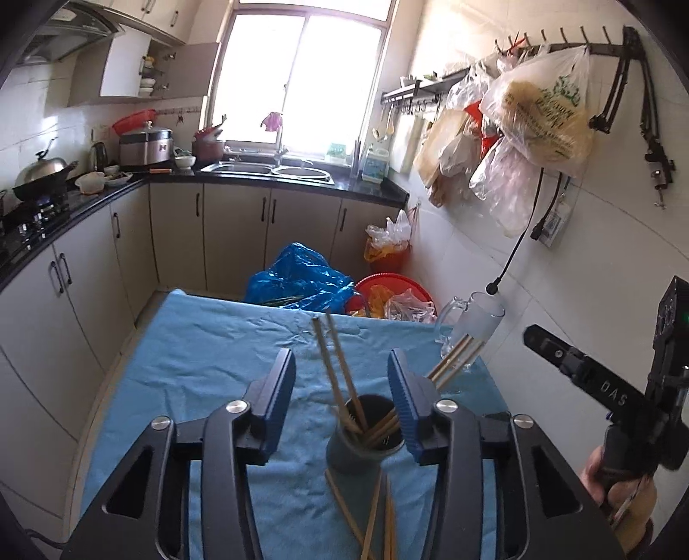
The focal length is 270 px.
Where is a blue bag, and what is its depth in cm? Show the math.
Location: (300, 277)
Opposite edges: (261, 271), (353, 284)
Span in pixels = √((353 − 261)² + (284 − 271)²) = 93 px
Physical span ≈ 29.5 cm
Depth = focal length × physical span / span in pixels = 270 × 29.5 / 93 = 85.6 cm
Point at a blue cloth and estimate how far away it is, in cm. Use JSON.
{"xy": [197, 358], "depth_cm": 38.2}
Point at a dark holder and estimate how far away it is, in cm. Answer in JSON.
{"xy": [345, 455], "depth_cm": 25.8}
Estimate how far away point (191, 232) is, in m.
1.283
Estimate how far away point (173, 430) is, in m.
0.063
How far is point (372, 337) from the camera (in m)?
0.533
